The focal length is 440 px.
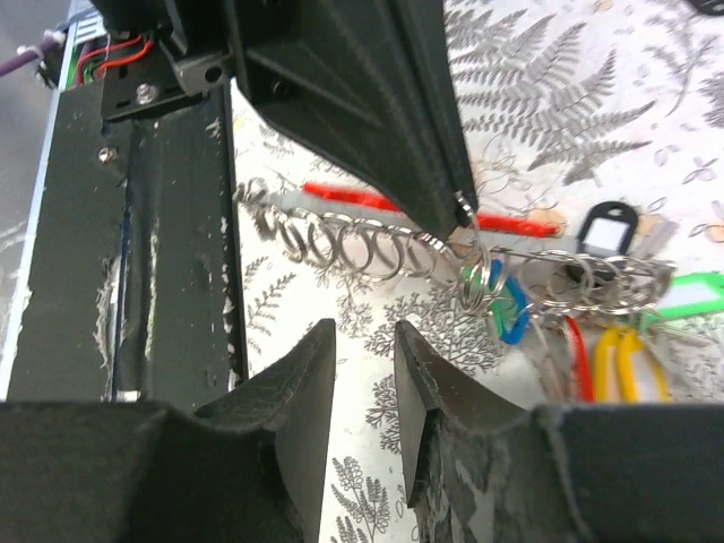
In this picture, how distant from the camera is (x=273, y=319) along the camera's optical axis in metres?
0.217

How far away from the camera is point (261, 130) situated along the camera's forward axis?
0.895 feet

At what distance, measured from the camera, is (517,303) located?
18.2cm

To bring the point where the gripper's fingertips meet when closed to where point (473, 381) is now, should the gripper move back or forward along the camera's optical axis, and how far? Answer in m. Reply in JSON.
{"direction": "back", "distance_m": 0.056}

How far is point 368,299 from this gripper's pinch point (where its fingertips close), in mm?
63

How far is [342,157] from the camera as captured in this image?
5.51 inches

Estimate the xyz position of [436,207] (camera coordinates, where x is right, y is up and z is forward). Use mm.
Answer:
(19, 19, 122)

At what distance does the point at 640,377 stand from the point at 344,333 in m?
0.124

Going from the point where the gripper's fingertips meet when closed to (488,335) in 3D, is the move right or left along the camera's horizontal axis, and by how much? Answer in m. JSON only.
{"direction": "right", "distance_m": 0.054}

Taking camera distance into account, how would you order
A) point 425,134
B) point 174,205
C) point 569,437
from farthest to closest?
point 174,205 > point 425,134 > point 569,437

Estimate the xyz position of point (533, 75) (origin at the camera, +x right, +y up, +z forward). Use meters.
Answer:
(0.096, 0.116, 0.253)

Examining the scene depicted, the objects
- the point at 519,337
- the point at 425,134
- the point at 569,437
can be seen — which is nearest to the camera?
the point at 569,437

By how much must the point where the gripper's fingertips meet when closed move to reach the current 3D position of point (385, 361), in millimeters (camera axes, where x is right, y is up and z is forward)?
(9, -19, 49)

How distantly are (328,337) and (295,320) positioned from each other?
0.091m

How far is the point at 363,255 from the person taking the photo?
223 mm

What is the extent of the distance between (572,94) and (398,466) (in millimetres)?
214

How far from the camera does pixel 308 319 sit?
0.700ft

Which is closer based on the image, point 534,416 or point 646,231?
point 534,416

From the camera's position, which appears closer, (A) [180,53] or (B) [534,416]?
(B) [534,416]

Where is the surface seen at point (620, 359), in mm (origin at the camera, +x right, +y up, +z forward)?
(101, -33, 174)

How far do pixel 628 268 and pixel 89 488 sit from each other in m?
0.198

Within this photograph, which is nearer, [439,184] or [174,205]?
[439,184]

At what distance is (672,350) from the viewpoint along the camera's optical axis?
17.8 centimetres

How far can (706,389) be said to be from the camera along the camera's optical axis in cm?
17.0

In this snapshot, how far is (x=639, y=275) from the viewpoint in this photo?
0.592ft

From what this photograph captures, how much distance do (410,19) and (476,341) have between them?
5.20 inches

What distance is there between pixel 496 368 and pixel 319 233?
11.0cm
